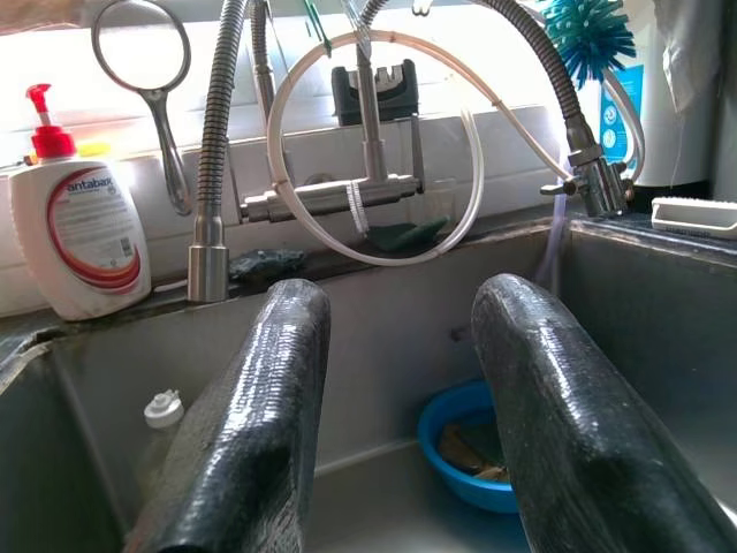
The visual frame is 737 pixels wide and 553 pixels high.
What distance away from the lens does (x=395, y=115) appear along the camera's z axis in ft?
1.632

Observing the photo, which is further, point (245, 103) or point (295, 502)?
point (245, 103)

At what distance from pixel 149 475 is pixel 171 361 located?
9.6 centimetres

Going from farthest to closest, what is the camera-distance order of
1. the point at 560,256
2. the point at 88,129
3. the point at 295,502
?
1. the point at 560,256
2. the point at 88,129
3. the point at 295,502

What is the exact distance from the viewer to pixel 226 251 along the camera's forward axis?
0.915 feet

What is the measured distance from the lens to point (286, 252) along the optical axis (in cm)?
44.9

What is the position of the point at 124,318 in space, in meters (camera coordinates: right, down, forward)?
(-0.216, 0.037, 0.398)

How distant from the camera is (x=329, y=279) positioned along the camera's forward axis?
17.46 inches

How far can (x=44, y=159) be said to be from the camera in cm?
37.1

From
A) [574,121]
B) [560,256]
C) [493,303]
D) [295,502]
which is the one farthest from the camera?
[560,256]

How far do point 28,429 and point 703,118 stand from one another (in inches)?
24.63

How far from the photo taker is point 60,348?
382 mm

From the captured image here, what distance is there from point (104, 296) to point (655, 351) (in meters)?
0.500

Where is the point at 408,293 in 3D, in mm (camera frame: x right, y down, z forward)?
(38, 18, 480)

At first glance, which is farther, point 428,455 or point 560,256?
point 560,256

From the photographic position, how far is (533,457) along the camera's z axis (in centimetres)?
7.1

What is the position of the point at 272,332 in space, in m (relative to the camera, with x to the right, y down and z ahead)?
(-0.016, 0.009, 0.072)

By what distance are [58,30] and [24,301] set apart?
9.77 inches

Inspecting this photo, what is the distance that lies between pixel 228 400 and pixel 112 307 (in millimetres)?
394

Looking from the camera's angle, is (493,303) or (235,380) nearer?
(235,380)

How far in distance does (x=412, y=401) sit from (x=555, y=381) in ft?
1.514

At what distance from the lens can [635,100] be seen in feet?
1.511

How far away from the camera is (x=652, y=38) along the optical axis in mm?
429
